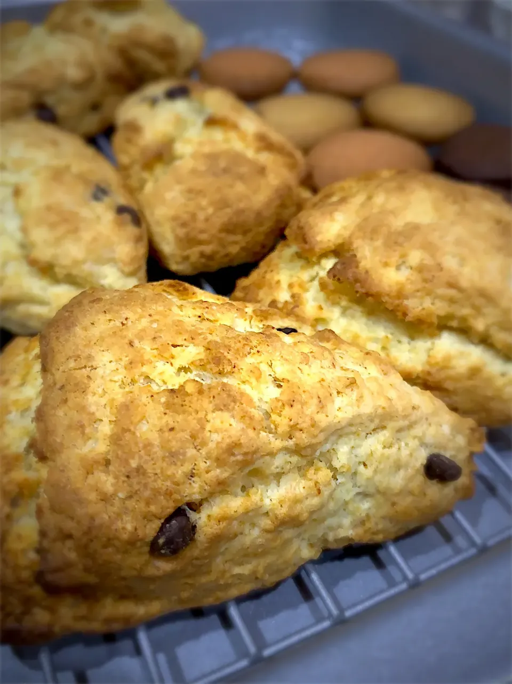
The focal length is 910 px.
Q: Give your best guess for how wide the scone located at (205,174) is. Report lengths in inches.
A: about 2.4 inches
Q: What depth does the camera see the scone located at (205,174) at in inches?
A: about 10.6 inches
